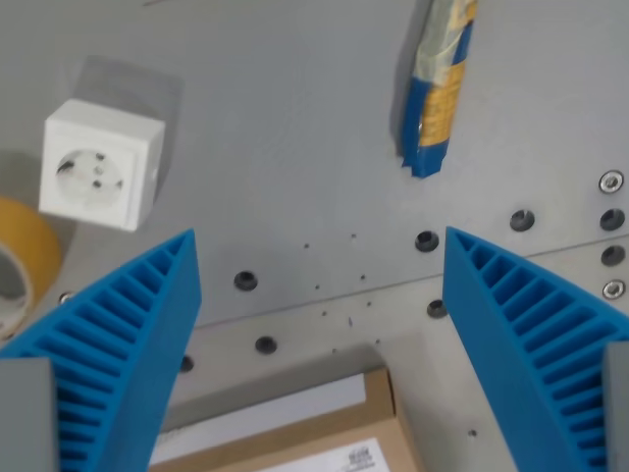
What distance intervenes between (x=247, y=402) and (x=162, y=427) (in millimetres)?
79

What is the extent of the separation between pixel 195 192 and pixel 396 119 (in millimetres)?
151

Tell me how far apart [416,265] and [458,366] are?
0.10m

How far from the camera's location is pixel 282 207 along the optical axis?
450 millimetres

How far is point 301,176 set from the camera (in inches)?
17.30

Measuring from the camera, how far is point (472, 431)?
1.791ft

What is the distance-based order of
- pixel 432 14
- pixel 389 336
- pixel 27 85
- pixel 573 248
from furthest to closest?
pixel 389 336 > pixel 573 248 > pixel 27 85 > pixel 432 14

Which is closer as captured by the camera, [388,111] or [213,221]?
[388,111]

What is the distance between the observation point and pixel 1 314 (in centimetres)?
45.7

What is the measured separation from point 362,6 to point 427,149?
0.10 metres

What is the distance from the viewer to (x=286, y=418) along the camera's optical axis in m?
0.49

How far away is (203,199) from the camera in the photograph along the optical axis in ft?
1.46

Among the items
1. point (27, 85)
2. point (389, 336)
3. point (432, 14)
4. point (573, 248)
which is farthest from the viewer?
point (389, 336)

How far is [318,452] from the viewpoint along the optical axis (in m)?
0.47

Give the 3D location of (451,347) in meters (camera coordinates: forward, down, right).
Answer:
(0.505, 0.091, 0.112)

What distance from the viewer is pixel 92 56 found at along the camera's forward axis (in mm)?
402

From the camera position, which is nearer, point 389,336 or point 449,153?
point 449,153

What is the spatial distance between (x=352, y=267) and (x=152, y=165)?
166 mm

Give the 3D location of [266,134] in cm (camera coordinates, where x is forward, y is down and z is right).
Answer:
(42.6, -7.0, -3.3)

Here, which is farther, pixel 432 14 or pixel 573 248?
pixel 573 248

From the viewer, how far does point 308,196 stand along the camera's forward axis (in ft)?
1.46

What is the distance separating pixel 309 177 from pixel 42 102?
185 mm

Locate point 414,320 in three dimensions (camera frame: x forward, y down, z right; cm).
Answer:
(49.3, 6.8, 8.0)
